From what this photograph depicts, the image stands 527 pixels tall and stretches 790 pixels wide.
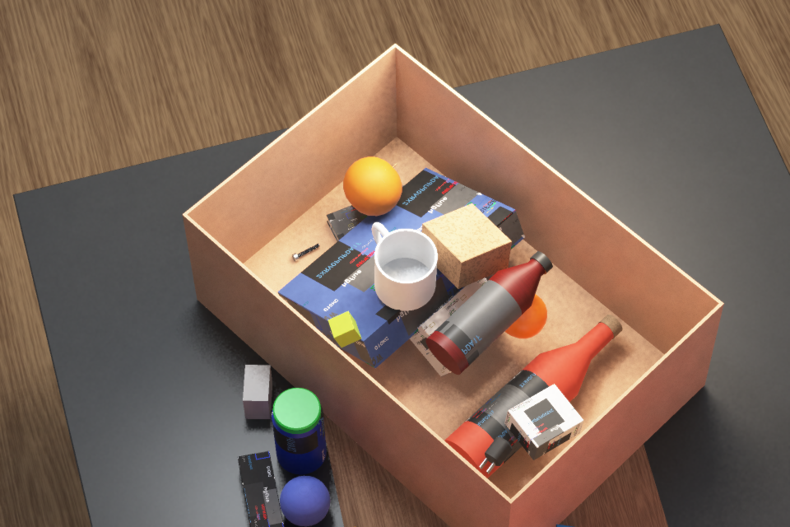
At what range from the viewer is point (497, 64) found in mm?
4085

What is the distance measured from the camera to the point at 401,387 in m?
2.964

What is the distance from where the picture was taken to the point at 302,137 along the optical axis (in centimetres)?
296.5

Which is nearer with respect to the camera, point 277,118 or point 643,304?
point 643,304

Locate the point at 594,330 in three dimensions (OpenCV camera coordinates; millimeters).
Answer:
(273, 92, 2949)

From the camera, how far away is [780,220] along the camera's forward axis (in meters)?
3.106

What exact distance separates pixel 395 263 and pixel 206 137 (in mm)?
1163

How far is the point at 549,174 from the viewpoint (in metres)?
2.901

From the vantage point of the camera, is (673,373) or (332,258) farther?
(332,258)

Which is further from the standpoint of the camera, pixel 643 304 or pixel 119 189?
pixel 119 189

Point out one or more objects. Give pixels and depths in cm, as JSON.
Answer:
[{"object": "block", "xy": [344, 329], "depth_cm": 284.5}, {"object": "box", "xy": [544, 422], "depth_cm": 281.4}]

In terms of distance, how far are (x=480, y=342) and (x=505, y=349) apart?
18.7 centimetres

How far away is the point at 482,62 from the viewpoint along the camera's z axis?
4089 mm

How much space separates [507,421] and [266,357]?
14.36 inches

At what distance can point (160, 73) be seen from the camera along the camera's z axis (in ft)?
13.393

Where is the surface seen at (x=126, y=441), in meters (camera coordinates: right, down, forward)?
(-0.366, 0.243, 2.929)

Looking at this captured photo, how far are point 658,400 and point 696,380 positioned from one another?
10.3 centimetres

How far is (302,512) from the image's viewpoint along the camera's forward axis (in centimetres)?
281.2
